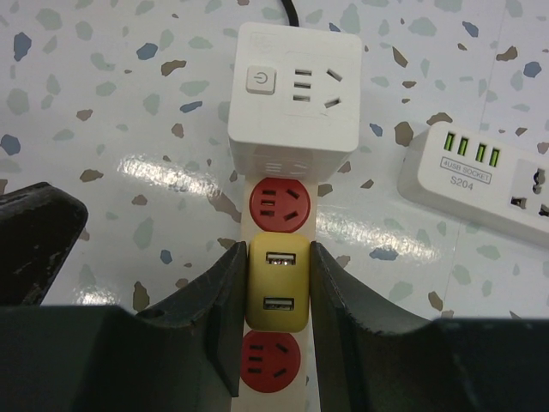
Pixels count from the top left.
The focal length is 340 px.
the point at (x=274, y=237) range from camera ... 5.4 in.
depth of the point at (x=225, y=20) ... 9.9 in.
camera depth of the point at (x=357, y=168) ... 9.5 in.
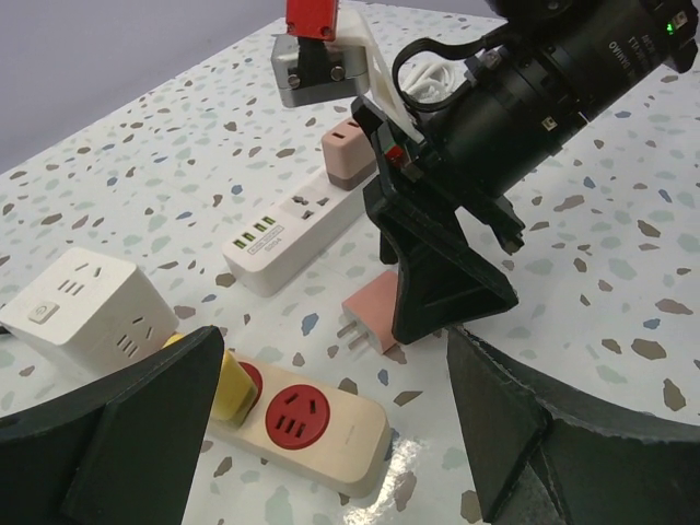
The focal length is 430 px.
the point at (x=264, y=42) range from camera ... 26.7 in.
depth of the point at (x=426, y=473) ... 9.3 in.
camera depth of the point at (x=104, y=33) ... 22.3 in.
